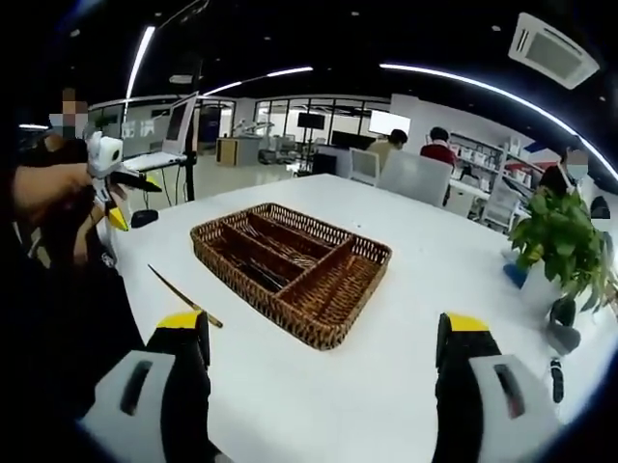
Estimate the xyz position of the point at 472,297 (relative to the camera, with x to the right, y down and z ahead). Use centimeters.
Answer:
(36.1, 17.1, 36.0)

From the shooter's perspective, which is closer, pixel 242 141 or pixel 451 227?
pixel 451 227

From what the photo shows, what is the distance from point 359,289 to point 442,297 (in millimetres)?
196

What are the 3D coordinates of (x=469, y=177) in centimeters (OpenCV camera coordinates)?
(332.8, -108.0, 354.1)

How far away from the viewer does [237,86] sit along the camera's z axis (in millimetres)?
4609

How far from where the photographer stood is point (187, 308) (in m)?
0.245

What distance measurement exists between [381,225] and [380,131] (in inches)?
98.92

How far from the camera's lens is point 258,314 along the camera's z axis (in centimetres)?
27.5

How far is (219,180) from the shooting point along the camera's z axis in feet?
11.139

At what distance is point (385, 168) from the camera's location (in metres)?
1.237

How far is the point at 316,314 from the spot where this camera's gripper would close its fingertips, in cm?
17.8

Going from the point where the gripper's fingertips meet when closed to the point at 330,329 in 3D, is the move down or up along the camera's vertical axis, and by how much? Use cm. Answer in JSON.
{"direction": "down", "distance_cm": 6.6}

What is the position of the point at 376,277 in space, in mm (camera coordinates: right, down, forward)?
(93, 86, 321)

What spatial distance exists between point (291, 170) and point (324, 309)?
4577mm

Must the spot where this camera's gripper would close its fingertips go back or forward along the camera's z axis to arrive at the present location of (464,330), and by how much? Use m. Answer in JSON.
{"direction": "back", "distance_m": 0.058}

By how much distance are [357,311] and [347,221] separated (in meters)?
0.398

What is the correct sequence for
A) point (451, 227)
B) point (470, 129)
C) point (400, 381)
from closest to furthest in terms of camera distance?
point (400, 381) < point (451, 227) < point (470, 129)

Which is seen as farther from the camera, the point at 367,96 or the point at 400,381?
the point at 367,96

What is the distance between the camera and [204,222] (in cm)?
50.8

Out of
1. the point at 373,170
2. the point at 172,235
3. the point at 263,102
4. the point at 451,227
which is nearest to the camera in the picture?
the point at 172,235

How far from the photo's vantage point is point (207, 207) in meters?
0.590

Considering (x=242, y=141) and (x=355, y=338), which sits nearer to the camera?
(x=355, y=338)

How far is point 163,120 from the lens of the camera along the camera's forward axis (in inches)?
153.76

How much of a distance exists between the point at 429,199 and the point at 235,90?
628.0 cm

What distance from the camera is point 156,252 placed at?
0.342m

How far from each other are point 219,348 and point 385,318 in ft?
0.847

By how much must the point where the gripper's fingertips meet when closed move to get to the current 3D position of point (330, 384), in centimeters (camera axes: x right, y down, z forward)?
(0.2, 13.3, 6.0)
